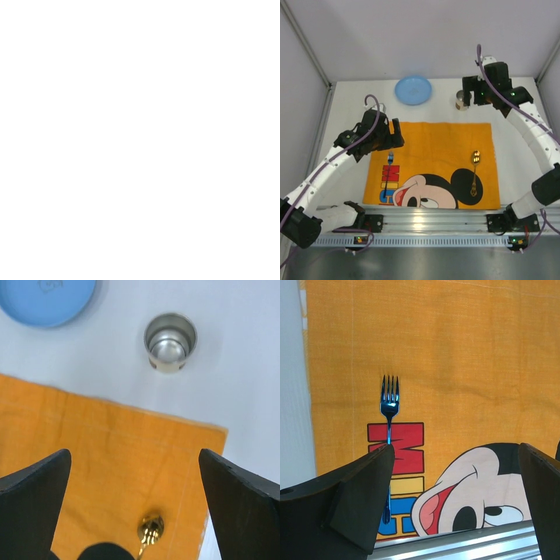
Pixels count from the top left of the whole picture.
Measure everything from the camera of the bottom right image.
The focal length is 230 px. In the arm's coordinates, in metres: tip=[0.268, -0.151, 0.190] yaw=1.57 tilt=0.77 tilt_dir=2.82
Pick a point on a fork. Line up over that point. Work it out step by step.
Fork: pixel (388, 405)
Going straight down, the gripper lands at: (419, 416)
Error right in the image ≈ -0.040 m
Error up in the image ≈ 0.016 m
Image right, in the arm's axes = (cos(yaw), sin(yaw)) = (cos(1.57), sin(1.57)) = (0.001, 1.000)
Image up, in the arm's axes = (-sin(yaw), cos(yaw)) = (-1.000, 0.001)
Move = error right · image right + error up · image up = -0.040 · (0.001, 1.000) + 0.016 · (-1.000, 0.001) = (-0.016, -0.040) m
New position = tip + move = (0.268, -0.151) + (-0.016, -0.040) = (0.252, -0.191) m
Distance to move = √((-0.016)² + (-0.040)²) = 0.043 m
Lined up already (within 0.02 m)? 0.043 ≥ 0.02, so no
